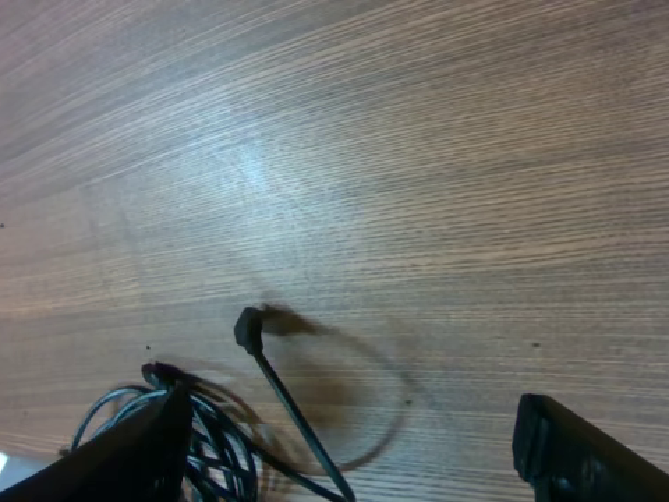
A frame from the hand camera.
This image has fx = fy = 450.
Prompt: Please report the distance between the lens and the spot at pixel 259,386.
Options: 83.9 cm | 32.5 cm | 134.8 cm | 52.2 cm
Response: 32.5 cm

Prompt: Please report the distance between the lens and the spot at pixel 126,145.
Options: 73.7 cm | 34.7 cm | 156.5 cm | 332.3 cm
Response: 34.7 cm

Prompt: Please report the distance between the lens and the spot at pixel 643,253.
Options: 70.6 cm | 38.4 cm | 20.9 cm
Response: 20.9 cm

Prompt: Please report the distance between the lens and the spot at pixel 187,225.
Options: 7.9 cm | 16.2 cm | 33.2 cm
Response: 33.2 cm

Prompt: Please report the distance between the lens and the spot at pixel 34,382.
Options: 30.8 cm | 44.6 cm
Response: 44.6 cm

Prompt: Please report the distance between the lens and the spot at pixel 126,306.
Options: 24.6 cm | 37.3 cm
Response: 37.3 cm

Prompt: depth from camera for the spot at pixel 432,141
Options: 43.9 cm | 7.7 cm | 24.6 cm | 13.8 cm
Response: 24.6 cm

